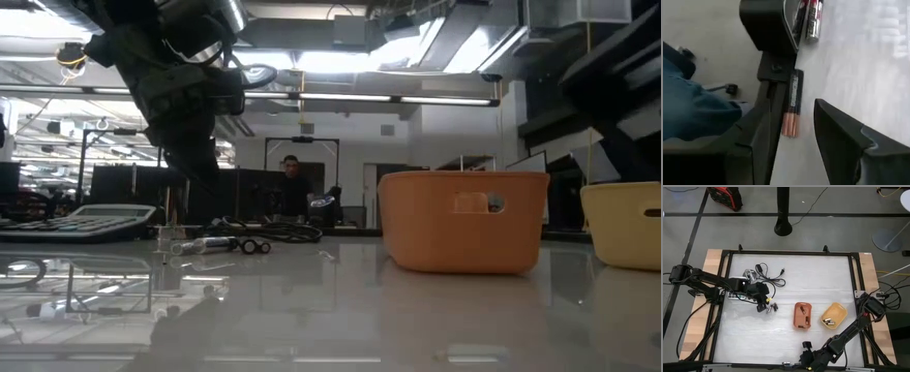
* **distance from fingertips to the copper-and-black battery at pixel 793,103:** 0.6 inches
